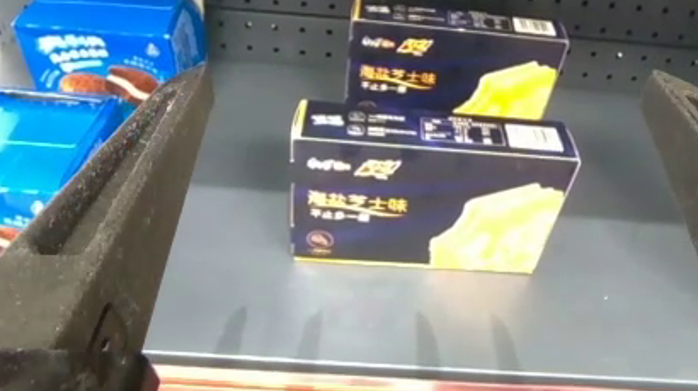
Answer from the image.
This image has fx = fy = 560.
Question: So how long's the navy biscuit box at pixel 429,189? (in millimeters)
Answer: I'd put the navy biscuit box at pixel 429,189 at 158 mm.

